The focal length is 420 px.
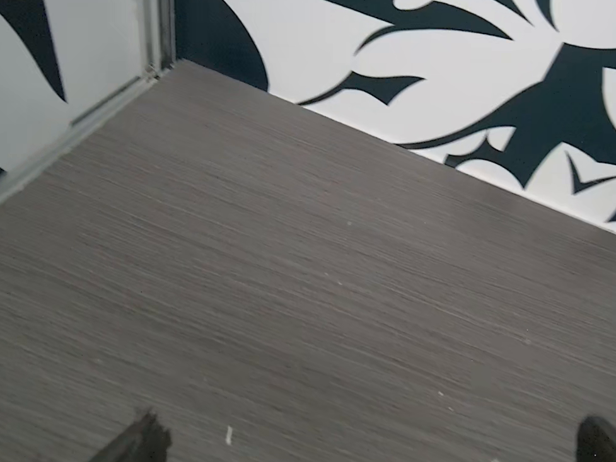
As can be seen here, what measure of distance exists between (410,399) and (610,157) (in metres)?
0.406

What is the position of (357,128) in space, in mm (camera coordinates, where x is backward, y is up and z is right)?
(-588, 137, 74)

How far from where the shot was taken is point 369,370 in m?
0.342

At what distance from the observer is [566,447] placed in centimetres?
32.5

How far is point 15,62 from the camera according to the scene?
432 millimetres

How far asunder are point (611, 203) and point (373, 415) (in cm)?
45.1

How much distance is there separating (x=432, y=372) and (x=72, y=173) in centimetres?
36.4

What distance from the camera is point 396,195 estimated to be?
0.485 m

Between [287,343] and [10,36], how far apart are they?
1.190 ft

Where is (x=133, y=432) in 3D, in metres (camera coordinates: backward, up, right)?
(-0.101, -0.041, -0.037)

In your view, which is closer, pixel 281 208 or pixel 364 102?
pixel 281 208

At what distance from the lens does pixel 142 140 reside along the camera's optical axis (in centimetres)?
46.5

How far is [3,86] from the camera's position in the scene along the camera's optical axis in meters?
0.431

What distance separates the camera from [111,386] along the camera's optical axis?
1.012ft

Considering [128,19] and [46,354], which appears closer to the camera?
[46,354]

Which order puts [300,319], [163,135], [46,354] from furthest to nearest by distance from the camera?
[163,135] → [300,319] → [46,354]

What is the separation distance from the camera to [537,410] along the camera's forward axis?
0.342 m

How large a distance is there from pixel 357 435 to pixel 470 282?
193 mm

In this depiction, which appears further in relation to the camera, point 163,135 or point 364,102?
point 364,102

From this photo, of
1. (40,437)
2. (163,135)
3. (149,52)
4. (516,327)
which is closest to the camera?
(40,437)

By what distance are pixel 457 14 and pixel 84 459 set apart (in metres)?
0.503

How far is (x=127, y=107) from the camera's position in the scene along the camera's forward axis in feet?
1.619

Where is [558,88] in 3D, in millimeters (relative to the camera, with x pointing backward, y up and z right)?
(-466, 161, 304)
